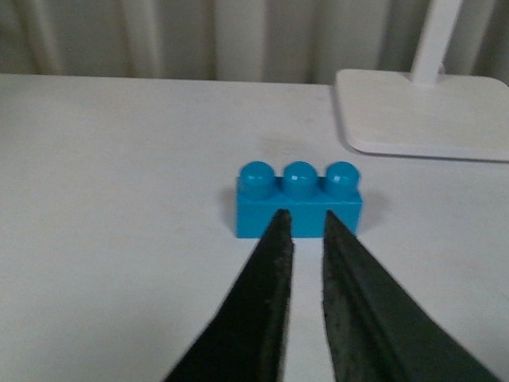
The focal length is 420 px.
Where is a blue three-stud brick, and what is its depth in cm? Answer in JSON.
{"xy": [301, 193], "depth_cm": 30.8}
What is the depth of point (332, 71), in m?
0.608
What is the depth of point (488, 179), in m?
0.406
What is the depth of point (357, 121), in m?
0.446
